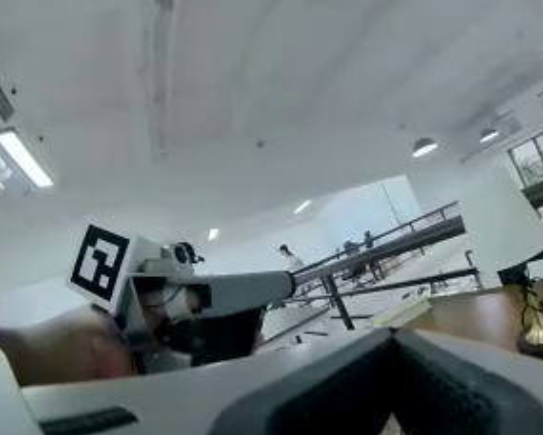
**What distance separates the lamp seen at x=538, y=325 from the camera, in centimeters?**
37.9 cm.

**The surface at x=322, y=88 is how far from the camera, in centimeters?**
424.2 cm.

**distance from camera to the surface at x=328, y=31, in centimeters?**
317.8 cm.

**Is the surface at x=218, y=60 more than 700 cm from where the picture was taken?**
No.

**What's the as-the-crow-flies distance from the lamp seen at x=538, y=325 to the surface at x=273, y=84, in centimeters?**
422.4 cm.

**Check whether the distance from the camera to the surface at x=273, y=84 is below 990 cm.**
Yes.

